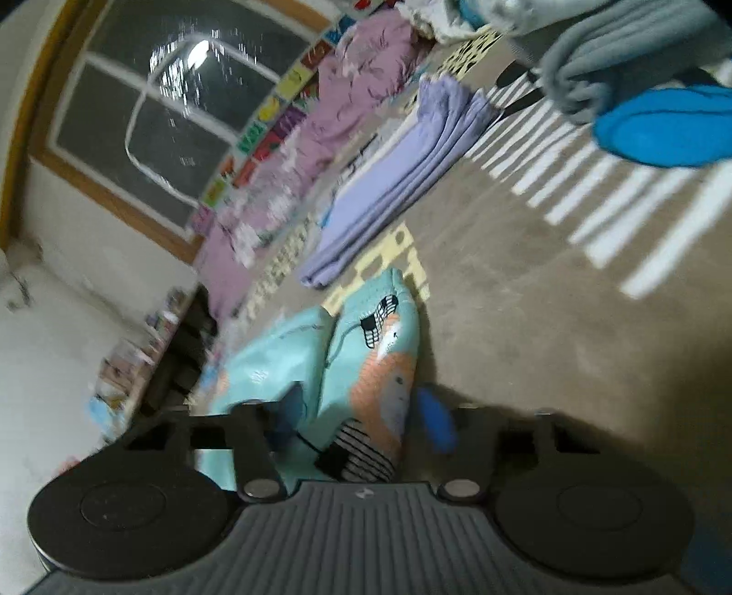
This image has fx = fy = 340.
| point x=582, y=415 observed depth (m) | 0.090 |
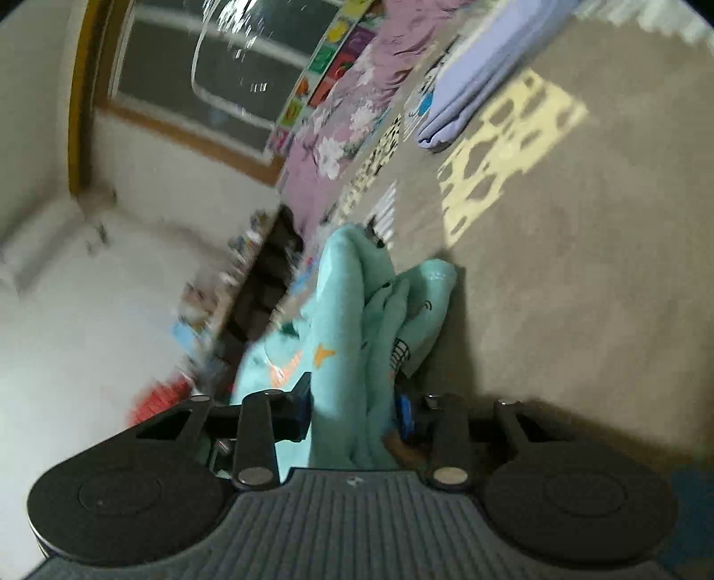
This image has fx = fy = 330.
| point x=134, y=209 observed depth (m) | 2.109 |
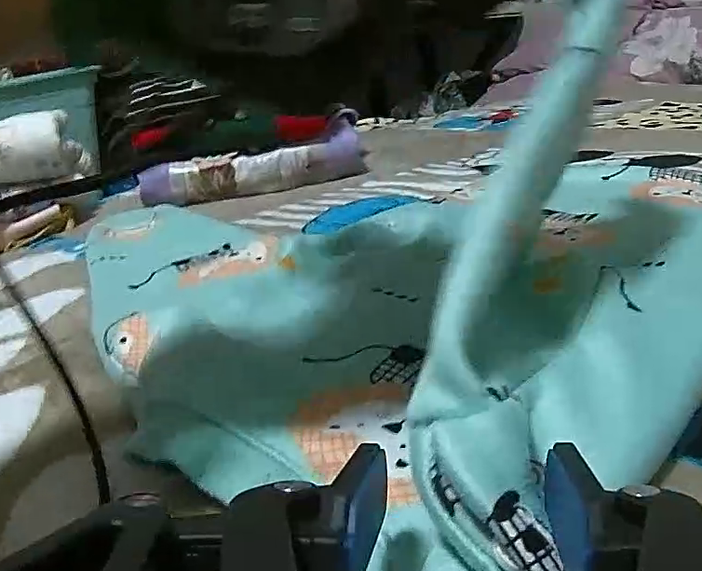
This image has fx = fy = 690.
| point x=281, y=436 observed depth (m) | 0.203 |
